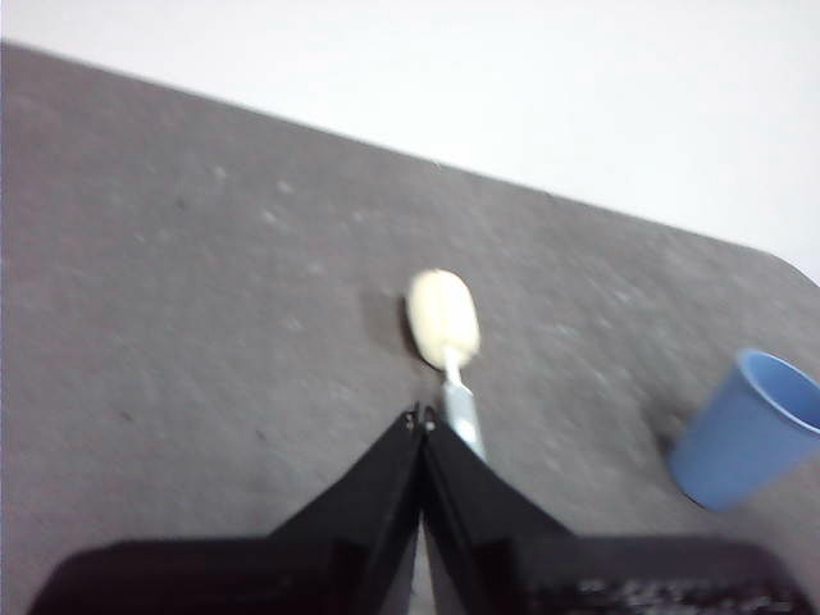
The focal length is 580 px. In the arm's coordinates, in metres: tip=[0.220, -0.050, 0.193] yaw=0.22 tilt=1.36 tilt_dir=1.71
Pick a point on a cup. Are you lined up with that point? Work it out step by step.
Cup: pixel (756, 429)
Going straight down, the gripper lands: below the picture
Error right in the picture ≈ 0.283 m
Error up in the picture ≈ 0.189 m
Picture right, in the arm's axes = (cos(yaw), sin(yaw)) = (cos(0.22), sin(0.22)) = (0.976, 0.218)
Picture up, in the arm's axes = (-sin(yaw), cos(yaw)) = (-0.218, 0.976)
Move = error right · picture right + error up · picture up = 0.283 · (0.976, 0.218) + 0.189 · (-0.218, 0.976) = (0.235, 0.246) m
Target = tip + move = (0.220, -0.050) + (0.235, 0.246) = (0.455, 0.196) m
Length of the move = √(0.235² + 0.246²) = 0.340 m
Lined up (within 0.02 m)? 0.340 ≥ 0.02, so no
